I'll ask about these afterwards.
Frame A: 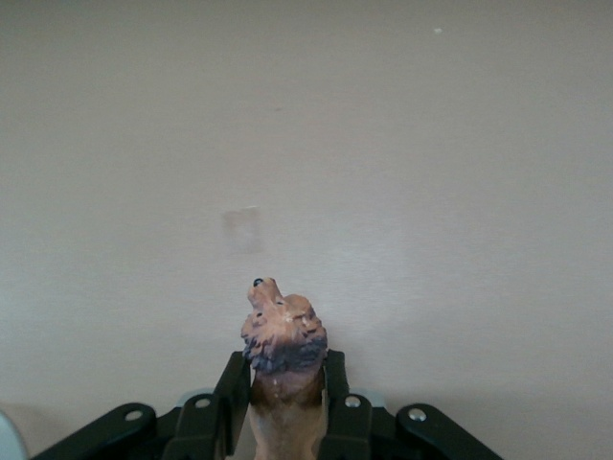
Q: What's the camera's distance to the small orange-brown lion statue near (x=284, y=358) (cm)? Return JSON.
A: {"answer_cm": 13.3}
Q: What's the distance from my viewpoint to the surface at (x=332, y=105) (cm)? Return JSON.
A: {"answer_cm": 24.5}
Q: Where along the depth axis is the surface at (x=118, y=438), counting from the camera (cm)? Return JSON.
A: {"answer_cm": 9.9}
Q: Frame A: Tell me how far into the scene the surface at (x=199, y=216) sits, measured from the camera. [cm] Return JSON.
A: {"answer_cm": 22.9}
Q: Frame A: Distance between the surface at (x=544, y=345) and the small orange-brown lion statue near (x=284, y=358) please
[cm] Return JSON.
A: {"answer_cm": 14.7}
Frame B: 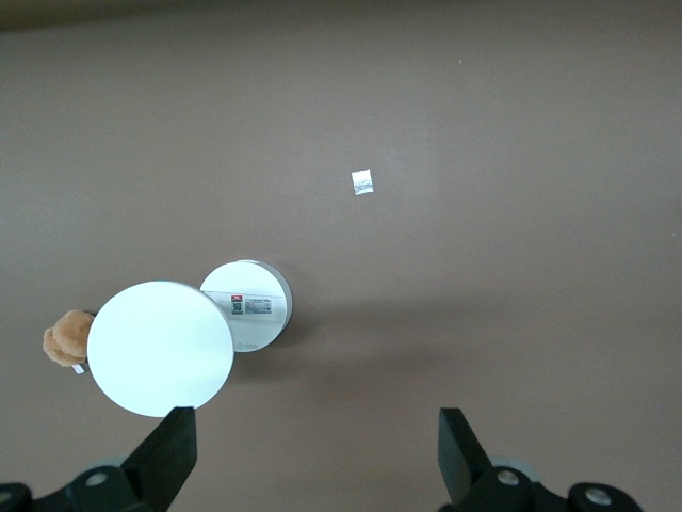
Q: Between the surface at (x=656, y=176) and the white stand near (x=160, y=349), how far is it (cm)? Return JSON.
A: {"answer_cm": 60.2}
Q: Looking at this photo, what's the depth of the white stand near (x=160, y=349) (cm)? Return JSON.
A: {"answer_cm": 34.3}
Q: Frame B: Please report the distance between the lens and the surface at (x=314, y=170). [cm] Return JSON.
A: {"answer_cm": 54.0}
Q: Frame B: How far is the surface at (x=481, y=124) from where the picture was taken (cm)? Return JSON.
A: {"answer_cm": 52.3}
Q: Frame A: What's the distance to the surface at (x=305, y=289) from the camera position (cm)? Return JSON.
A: {"answer_cm": 21.2}
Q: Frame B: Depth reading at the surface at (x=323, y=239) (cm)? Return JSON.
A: {"answer_cm": 54.6}
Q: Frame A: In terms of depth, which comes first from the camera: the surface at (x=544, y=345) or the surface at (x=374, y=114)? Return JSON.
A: {"answer": "surface at (x=544, y=345)"}
